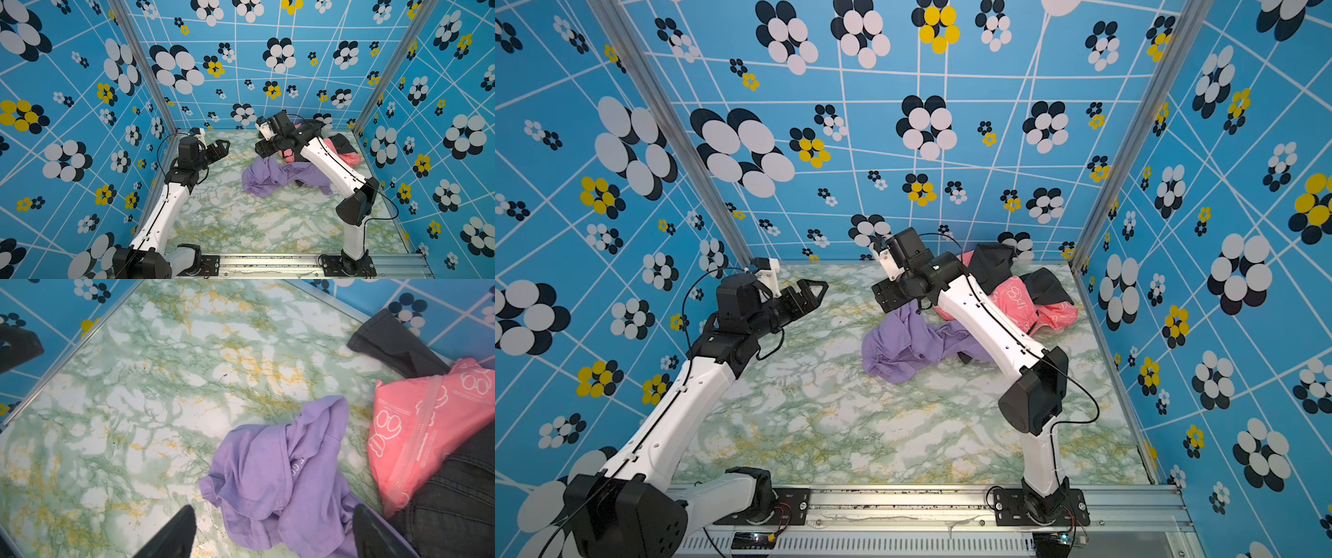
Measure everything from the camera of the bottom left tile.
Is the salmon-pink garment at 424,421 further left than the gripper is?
no
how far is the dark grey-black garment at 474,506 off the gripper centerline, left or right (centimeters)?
right: 25 centimeters
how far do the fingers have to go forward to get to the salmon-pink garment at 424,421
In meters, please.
0.19 meters
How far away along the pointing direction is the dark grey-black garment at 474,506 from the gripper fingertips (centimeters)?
10 centimeters
